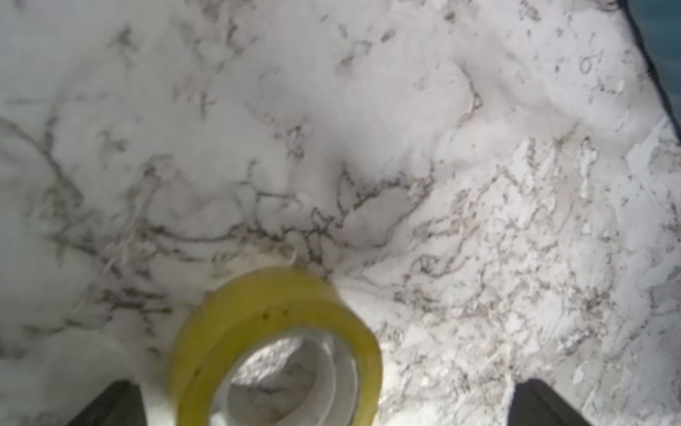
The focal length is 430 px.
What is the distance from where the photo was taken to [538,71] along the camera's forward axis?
0.425 feet

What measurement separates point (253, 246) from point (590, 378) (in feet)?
0.502

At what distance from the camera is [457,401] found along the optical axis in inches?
5.87

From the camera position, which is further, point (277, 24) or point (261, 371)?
point (261, 371)

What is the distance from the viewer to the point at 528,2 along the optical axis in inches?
4.76

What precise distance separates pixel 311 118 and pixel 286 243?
0.029 meters

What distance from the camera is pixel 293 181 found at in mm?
102

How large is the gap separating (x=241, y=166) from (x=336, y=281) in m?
0.039

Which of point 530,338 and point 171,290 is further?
point 530,338

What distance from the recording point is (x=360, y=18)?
9.9 centimetres

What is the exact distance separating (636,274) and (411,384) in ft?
0.355

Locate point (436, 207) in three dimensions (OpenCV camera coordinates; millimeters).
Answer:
(27, -2, 125)

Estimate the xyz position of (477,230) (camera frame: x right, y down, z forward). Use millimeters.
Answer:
(41, 4, 134)

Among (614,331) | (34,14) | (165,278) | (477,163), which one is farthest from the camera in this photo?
(614,331)

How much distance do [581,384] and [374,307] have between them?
0.108 metres

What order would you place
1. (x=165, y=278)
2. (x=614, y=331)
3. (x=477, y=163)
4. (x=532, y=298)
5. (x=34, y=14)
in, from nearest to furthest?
(x=34, y=14), (x=165, y=278), (x=477, y=163), (x=532, y=298), (x=614, y=331)

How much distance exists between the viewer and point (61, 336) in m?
0.088

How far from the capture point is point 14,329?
83 mm

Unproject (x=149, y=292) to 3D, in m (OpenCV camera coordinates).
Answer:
(-0.042, 0.016, 0.094)

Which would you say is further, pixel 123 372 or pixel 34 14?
pixel 123 372

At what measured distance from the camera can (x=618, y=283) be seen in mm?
176

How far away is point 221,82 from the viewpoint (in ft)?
0.289

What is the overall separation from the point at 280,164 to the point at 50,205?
47 mm
